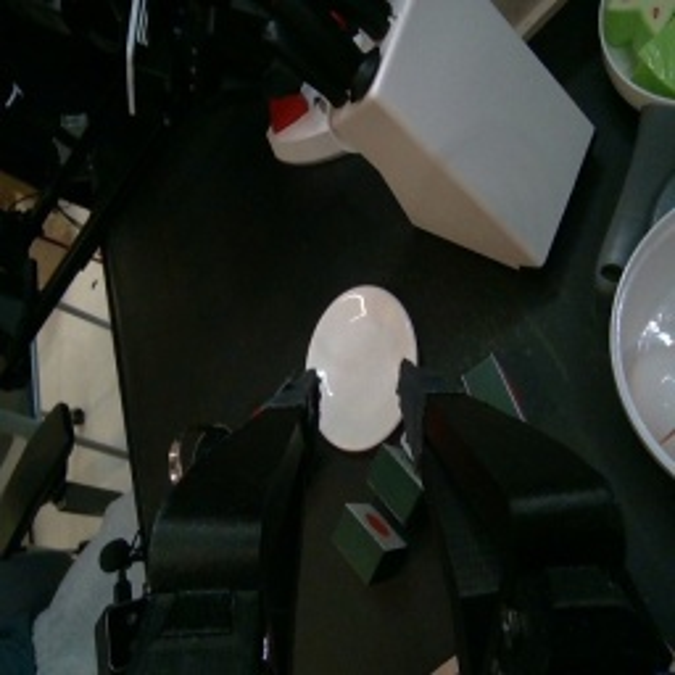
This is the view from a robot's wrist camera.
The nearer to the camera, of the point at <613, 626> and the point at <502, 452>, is the point at <613, 626>.
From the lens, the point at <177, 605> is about 0.069 meters away.
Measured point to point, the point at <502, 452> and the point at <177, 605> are 0.065 meters apart.
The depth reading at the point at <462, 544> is 0.107 meters.
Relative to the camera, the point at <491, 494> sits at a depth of 0.078 meters.
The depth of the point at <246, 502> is 0.075 meters.
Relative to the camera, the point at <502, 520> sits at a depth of 0.075 meters.
